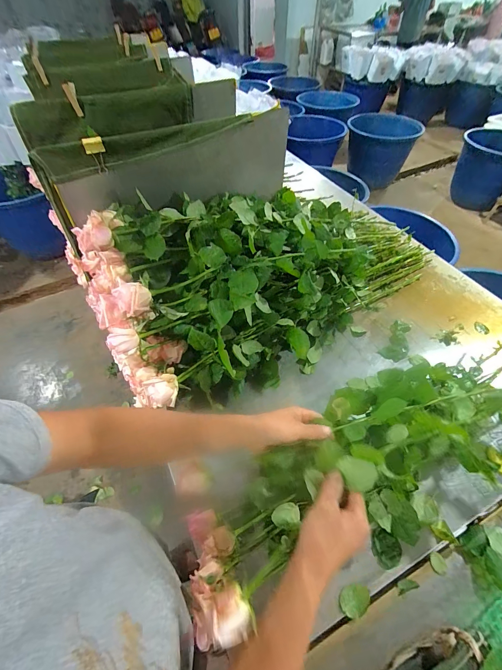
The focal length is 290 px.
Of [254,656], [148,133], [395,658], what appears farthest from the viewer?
[148,133]

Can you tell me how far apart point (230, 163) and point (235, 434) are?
62.8 centimetres

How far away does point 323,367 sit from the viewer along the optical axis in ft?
2.292

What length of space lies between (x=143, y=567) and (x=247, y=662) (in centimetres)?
14.8

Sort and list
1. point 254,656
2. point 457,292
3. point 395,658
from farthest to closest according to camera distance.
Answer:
point 457,292 → point 395,658 → point 254,656

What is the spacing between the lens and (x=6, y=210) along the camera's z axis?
5.873 feet

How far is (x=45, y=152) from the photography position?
52.5 centimetres

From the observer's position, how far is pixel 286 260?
2.096 ft

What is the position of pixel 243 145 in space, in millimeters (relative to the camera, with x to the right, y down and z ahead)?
(-15, -420, 674)

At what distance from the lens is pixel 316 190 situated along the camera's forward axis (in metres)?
1.071

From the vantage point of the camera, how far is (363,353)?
72.2cm

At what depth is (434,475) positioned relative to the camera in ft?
1.769

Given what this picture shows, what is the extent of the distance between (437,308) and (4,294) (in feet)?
8.014

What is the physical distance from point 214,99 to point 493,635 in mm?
1260

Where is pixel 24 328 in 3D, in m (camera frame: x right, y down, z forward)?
(-1.370, -0.038, 1.805)

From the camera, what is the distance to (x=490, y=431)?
1.934 ft

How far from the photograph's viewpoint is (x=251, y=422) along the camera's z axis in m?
0.416

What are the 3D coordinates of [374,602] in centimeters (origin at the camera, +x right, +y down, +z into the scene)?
(19.1, 41.3, 43.3)

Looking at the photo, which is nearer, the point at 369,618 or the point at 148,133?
the point at 369,618

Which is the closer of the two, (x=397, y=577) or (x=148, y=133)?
(x=397, y=577)

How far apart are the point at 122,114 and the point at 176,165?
25.5 cm

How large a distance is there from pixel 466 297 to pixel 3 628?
106.1 centimetres

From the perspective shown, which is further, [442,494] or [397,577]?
[442,494]
